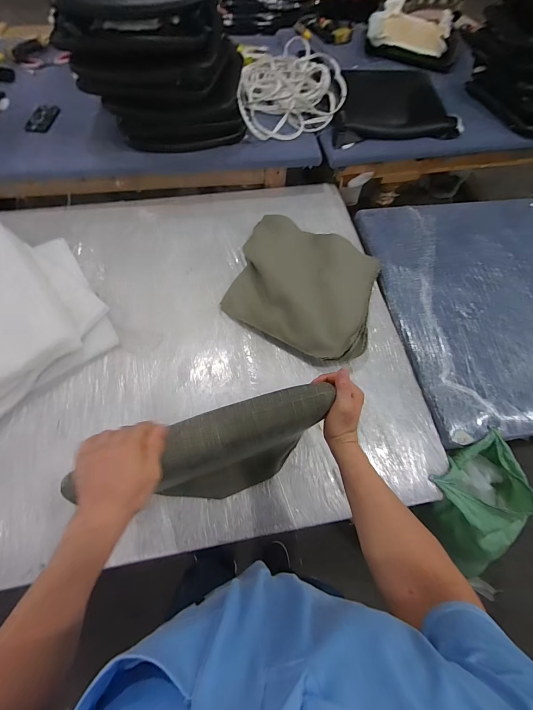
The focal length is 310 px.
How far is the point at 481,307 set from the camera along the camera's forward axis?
3.356 feet

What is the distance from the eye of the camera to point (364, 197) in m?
1.459

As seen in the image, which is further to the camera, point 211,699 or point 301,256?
point 301,256

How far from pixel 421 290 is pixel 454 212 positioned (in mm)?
409

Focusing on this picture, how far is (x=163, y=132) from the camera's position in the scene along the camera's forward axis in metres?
1.090

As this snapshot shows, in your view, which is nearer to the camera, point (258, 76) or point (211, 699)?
point (211, 699)

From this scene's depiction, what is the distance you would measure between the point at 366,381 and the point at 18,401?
941mm

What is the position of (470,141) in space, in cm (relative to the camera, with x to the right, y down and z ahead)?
(75.5, -79.1, 116.5)

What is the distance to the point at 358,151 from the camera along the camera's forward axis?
3.940ft

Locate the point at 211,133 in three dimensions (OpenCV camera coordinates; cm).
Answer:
(-19.4, -78.6, 111.6)

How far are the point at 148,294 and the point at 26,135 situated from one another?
813 mm

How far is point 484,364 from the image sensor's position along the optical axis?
93.4 centimetres

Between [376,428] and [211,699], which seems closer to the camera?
[211,699]

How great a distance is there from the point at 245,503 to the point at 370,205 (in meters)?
1.379

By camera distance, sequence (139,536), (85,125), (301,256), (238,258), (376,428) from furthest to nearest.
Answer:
(85,125) > (238,258) > (301,256) > (376,428) > (139,536)

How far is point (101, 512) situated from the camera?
37.5 cm

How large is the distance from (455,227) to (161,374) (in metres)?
1.162

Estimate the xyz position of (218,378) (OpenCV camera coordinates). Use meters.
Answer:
(-0.139, 0.068, 0.907)

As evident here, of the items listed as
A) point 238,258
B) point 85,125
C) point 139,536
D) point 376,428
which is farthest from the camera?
point 85,125

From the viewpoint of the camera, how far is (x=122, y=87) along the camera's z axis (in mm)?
985

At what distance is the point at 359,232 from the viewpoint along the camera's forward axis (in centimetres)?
118.3

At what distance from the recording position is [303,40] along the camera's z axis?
4.567 ft

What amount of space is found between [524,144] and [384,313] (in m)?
0.860
